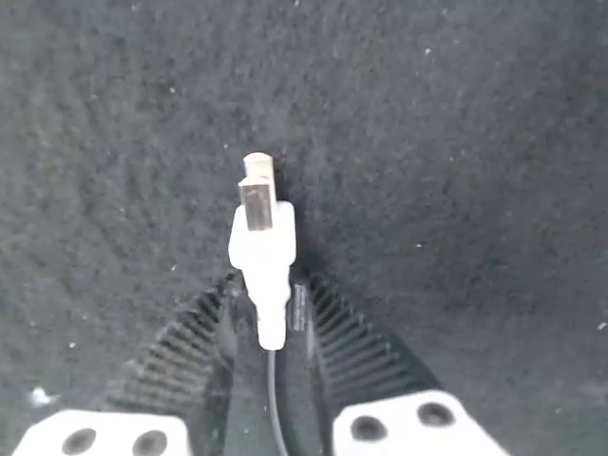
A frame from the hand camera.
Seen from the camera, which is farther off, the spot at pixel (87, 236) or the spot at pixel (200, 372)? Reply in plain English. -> Farther: the spot at pixel (87, 236)
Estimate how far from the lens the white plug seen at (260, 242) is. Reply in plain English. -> Roughly 10cm.
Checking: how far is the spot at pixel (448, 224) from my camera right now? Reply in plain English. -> About 11cm.
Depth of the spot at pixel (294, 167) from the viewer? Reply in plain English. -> Roughly 10cm.
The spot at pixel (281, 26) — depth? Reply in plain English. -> The depth is 9cm.
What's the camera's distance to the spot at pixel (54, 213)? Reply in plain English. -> Roughly 11cm.
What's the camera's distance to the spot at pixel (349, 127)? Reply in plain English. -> That's 10cm.
